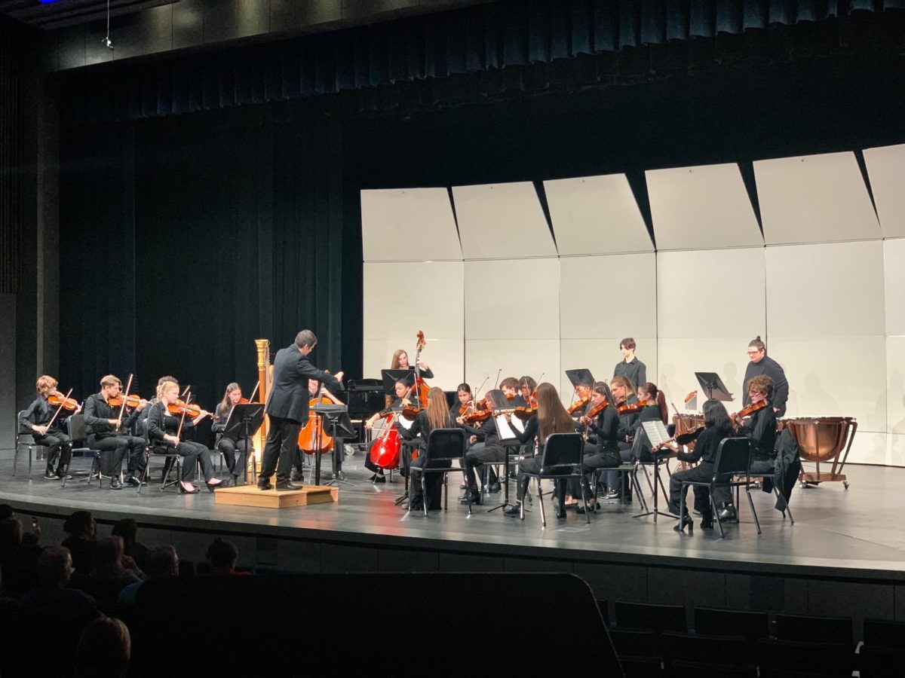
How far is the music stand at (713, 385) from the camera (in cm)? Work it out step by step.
Edges: (694, 372), (732, 401)
Real size ≈ 42.9 cm
Size in pixels = sqrt((732 - 694)^2 + (401 - 372)^2) = 48 px
Focal length ≈ 940 px
Depth = focal length * real size / size in pixels = 940 * 42.9 / 48 = 840.1 cm
